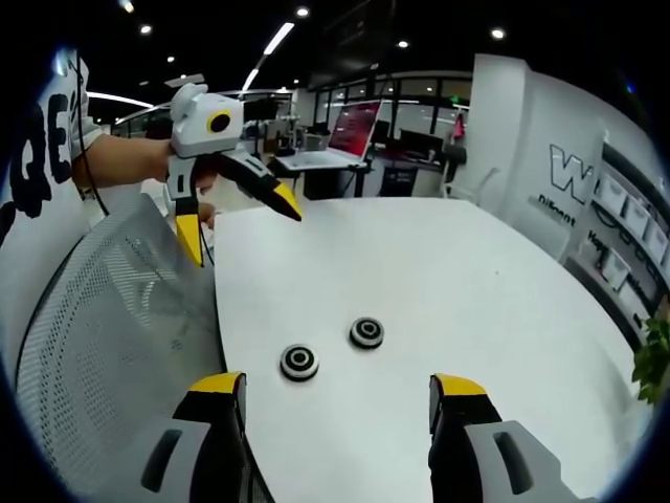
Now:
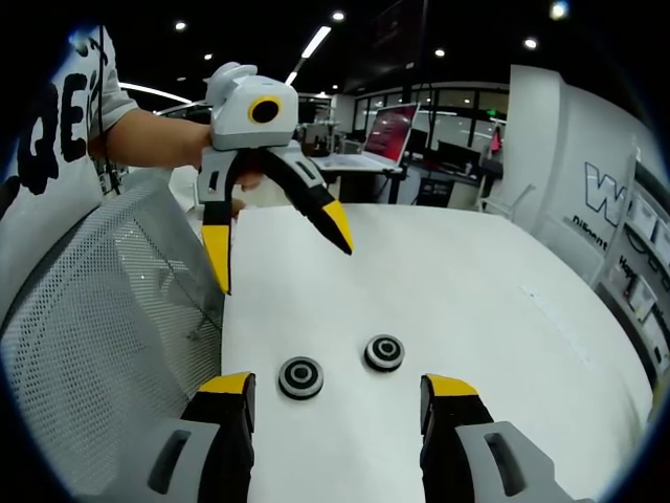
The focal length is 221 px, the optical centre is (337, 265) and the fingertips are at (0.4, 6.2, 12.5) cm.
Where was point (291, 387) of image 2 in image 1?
[291, 370]
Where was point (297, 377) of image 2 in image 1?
[296, 361]
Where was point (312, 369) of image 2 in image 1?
[308, 353]
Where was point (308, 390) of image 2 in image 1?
[306, 372]
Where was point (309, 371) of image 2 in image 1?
[306, 355]
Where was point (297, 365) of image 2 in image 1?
[295, 351]
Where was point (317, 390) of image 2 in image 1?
[314, 371]
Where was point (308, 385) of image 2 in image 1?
[306, 367]
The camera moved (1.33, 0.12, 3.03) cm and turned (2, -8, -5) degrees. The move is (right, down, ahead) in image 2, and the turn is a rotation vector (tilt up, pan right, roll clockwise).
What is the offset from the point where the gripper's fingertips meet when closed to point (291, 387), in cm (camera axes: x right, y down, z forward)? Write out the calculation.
In image 1: (291, 370)
Lens distortion: large, but it has little effect on this depth
With the camera's turn undone = (291, 370) rotated by (-2, 8, 5) degrees = (313, 374)
Parallax in x = 313 - 291 = 22 px
Pixels from centre = 313 - 337 = -24 px
Depth = (focal length * move right - pixels from centre * move ahead) / parallax = (221 * 1.33 - (-24) * 3.03) / 22 = (293.93 - (-72.72)) / 22 = 366.65 / 22 = 16.7 cm
Right of the camera ~ -4.0 cm
Down from the camera ~ 10.4 cm
From the fingertips = (right, down, depth) - fingertips = (-4.0, 10.4, 16.7) - (0.4, 6.2, 12.5) = (-4.4, 4.2, 4.2) cm
Between the fingers? no
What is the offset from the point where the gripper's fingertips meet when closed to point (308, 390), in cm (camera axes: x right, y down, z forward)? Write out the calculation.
In image 1: (306, 372)
Lens distortion: large, but it has little effect on this depth
With the camera's turn undone = (306, 372) rotated by (-2, 8, 5) degrees = (327, 378)
Parallax in x = 327 - 308 = 19 px
Pixels from centre = 327 - 337 = -10 px
Depth = (focal length * move right - pixels from centre * move ahead) / parallax = (221 * 1.33 - (-10) * 3.03) / 19 = (293.93 - (-30.3)) / 19 = 324.23 / 19 = 17.1 cm
Right of the camera ~ -2.6 cm
Down from the camera ~ 10.9 cm
From the fingertips = (right, down, depth) - fingertips = (-2.6, 10.9, 17.1) - (0.4, 6.2, 12.5) = (-3.0, 4.7, 4.6) cm
Between the fingers? no
